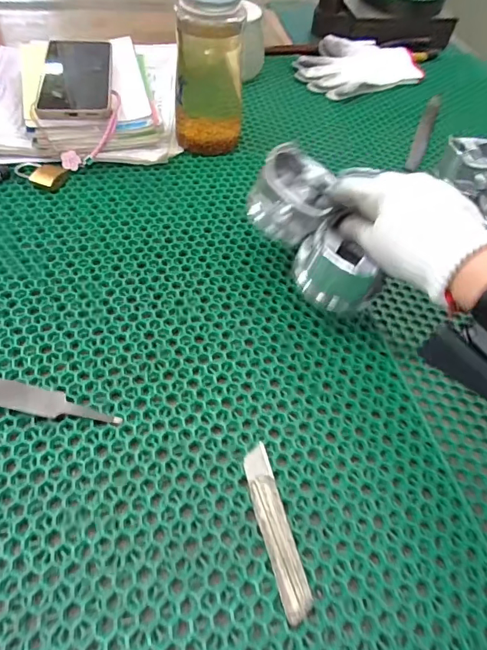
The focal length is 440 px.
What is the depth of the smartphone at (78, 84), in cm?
51.6
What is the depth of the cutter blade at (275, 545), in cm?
28.3
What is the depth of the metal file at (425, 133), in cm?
61.9
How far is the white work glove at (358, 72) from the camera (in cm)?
69.6
